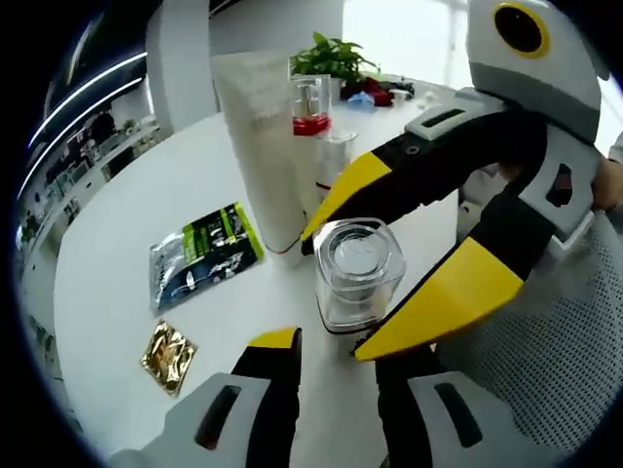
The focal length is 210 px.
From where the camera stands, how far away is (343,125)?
0.529 metres

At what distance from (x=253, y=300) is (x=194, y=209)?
0.203 m

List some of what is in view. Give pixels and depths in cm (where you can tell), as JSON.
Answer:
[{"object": "white mesh mat", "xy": [545, 361]}, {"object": "potted plant", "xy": [335, 54]}, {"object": "red collar", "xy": [311, 126], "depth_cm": 13.9}, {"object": "green-and-black sachet", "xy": [206, 249], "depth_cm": 21.6}, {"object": "clear square jar", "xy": [359, 270]}, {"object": "tall white tube", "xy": [262, 146], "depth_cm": 10.9}]

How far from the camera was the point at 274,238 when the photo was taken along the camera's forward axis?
164mm

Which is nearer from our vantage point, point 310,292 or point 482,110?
point 482,110

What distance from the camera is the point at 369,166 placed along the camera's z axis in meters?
0.080

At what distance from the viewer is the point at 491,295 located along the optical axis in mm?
38

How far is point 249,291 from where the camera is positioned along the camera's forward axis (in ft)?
0.610

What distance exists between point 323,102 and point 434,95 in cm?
168.0

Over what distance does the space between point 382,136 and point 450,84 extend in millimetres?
1843

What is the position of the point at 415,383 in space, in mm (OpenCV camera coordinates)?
(29, 49, 54)

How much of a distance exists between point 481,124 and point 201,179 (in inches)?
16.77

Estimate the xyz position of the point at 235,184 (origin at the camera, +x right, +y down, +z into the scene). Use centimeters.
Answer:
(-16.3, -9.4, 31.4)

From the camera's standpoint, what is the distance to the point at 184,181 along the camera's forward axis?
33.8cm

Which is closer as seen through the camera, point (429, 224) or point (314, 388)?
point (314, 388)

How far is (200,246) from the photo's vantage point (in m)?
0.219

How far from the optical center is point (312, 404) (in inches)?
4.71

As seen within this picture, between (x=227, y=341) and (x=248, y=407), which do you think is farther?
(x=227, y=341)
